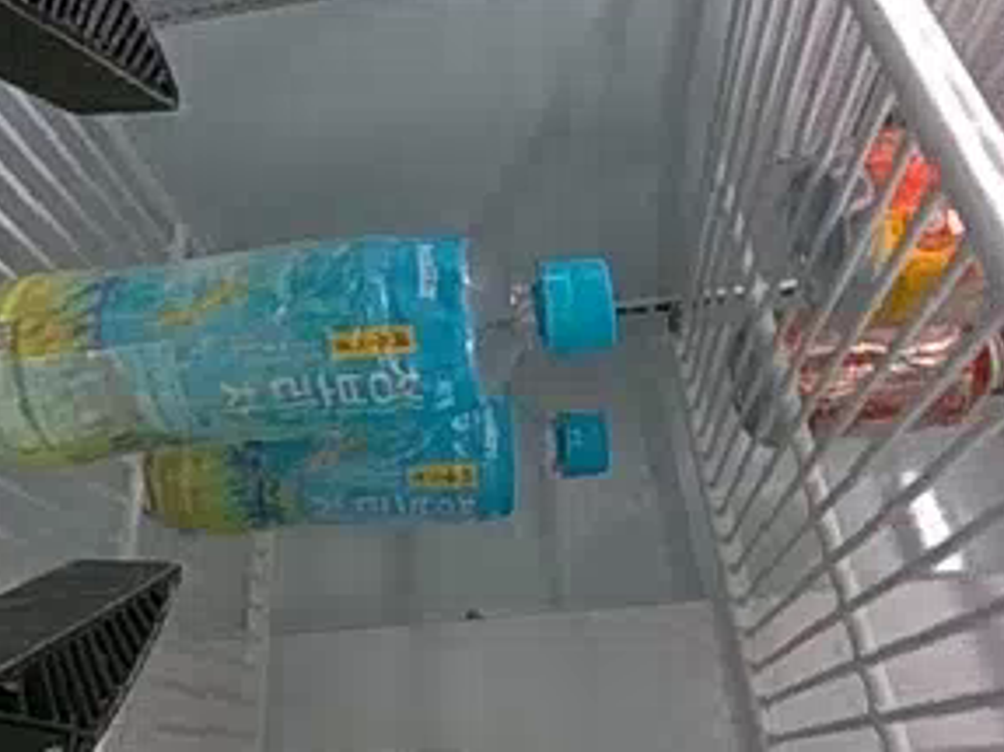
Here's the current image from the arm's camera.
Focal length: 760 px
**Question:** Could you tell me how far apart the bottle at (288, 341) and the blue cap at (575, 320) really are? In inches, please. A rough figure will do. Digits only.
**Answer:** 3

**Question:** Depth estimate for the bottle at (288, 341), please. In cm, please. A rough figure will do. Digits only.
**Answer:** 23

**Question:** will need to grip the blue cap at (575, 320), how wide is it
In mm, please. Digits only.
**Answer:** 24

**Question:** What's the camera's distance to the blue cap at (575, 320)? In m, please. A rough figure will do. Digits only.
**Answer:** 0.24

